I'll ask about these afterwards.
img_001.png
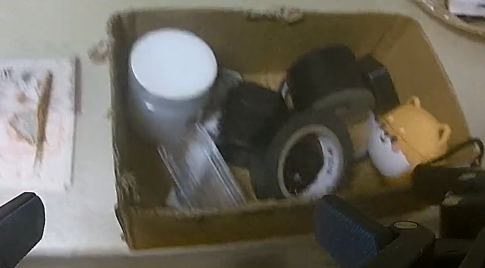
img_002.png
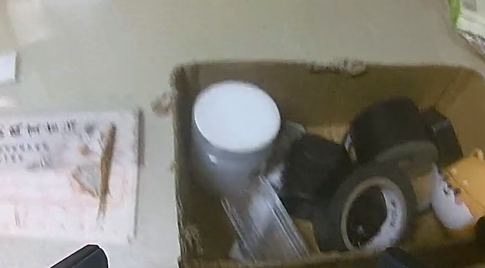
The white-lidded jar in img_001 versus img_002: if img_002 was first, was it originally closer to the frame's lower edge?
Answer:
yes
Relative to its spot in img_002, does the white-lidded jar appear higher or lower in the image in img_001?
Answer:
higher
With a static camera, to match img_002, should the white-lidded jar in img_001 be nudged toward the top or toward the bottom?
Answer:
toward the bottom
